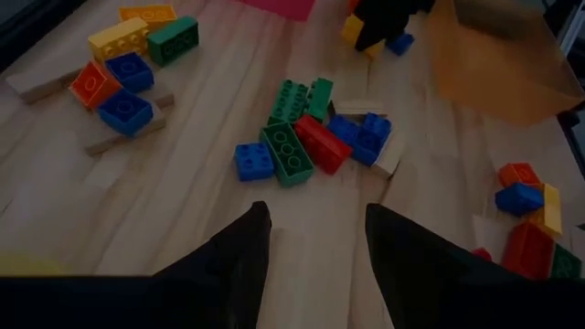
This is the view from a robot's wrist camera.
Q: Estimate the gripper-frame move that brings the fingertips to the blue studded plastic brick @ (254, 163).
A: left 0.049 m; down 0.038 m; forward 0.174 m
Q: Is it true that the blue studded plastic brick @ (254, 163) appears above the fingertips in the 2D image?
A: yes
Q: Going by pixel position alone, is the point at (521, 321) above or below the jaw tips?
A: below
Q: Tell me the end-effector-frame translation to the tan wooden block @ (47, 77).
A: left 0.255 m; up 0.040 m; forward 0.205 m
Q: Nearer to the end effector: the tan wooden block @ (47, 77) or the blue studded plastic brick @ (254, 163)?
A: the blue studded plastic brick
